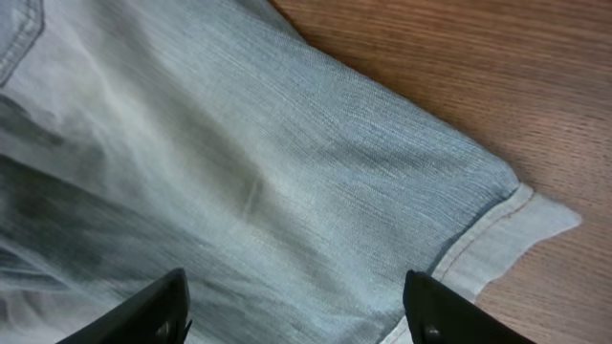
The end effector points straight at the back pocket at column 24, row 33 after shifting 17.7 cm to the left and 6.9 cm up.
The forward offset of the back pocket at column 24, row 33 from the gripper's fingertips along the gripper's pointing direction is 13.9 cm.
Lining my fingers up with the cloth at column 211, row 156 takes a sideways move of 5.8 cm to the left.
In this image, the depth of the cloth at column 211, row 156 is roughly 19.5 cm.
